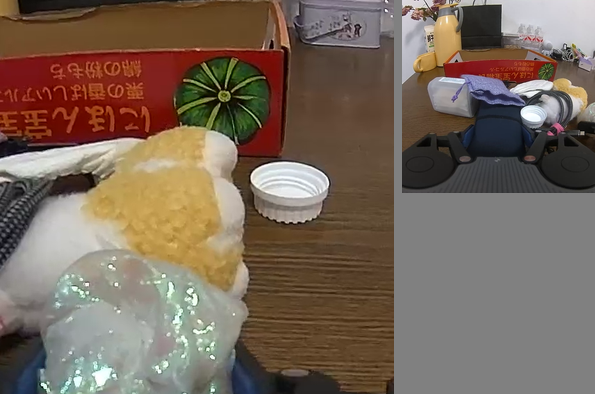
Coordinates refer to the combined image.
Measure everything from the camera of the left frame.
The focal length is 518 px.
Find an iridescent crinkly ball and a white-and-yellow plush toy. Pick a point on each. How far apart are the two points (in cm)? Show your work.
Iridescent crinkly ball: at (135, 351), depth ~ 11.1 cm
White-and-yellow plush toy: at (170, 212), depth ~ 17.1 cm
Offset across the image ~ 3.4 cm
Depth offset = 17.1 - 11.1 = 6.0 cm
Total distance = sqrt(offset across the image**2 + depth offset**2) = sqrt(3.4**2 + 6.0**2) = 6.9 cm
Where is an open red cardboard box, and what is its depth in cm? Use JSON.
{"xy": [66, 99], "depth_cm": 32.8}
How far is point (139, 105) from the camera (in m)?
0.320
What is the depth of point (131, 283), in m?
0.119
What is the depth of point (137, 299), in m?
0.116
